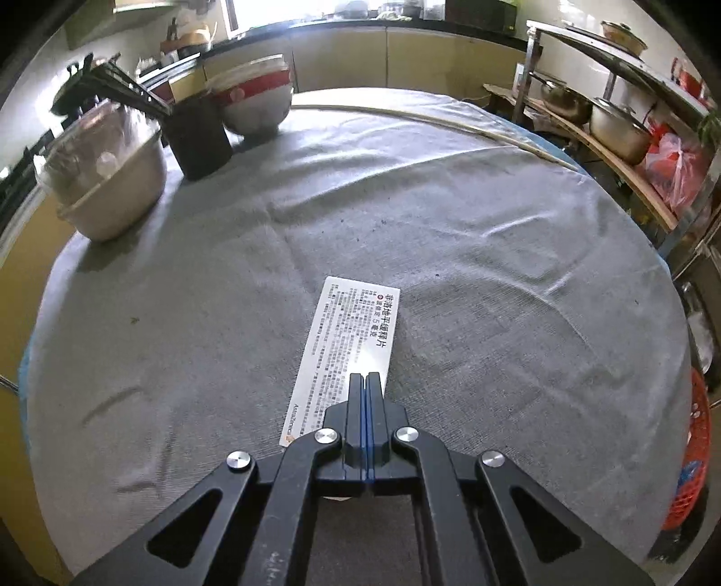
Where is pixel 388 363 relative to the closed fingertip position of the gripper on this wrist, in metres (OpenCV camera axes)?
(0.015, -0.006, 0.012)

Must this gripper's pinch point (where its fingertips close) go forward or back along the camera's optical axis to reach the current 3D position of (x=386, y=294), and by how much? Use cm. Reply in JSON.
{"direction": "forward", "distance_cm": 3.3}

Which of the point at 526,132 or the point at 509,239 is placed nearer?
the point at 509,239

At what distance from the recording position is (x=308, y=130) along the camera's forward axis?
0.32 meters

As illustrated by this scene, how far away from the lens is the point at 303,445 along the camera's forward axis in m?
0.08

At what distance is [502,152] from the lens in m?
0.28

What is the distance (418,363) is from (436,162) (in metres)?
0.22

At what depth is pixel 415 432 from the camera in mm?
82

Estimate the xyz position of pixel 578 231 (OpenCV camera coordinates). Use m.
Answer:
(0.224, -0.080, 0.210)

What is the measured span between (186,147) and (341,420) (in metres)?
0.34

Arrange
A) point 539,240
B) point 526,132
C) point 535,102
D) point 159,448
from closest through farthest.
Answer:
point 159,448 < point 539,240 < point 526,132 < point 535,102

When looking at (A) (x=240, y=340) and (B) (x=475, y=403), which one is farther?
(A) (x=240, y=340)

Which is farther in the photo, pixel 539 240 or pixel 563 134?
pixel 563 134

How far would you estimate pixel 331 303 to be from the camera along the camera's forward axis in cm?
16.1

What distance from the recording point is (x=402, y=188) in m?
0.23

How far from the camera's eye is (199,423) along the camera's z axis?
0.14m

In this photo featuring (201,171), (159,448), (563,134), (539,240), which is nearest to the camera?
(159,448)

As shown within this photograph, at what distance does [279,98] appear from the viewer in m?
0.27

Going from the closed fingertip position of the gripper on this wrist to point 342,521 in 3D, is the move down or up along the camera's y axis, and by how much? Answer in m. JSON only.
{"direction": "down", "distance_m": 0.075}

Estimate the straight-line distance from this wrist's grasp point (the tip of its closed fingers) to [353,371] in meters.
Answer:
0.01

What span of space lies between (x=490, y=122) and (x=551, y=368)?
1.317 ft

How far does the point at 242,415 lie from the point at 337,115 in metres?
0.41

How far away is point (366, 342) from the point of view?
0.15 metres

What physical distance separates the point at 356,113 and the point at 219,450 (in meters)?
0.44

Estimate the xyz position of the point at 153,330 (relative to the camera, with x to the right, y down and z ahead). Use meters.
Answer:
(-0.160, 0.017, 0.171)

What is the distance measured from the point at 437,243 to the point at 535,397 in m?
0.13

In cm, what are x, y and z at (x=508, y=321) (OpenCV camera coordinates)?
(9.9, 0.8, 16.5)
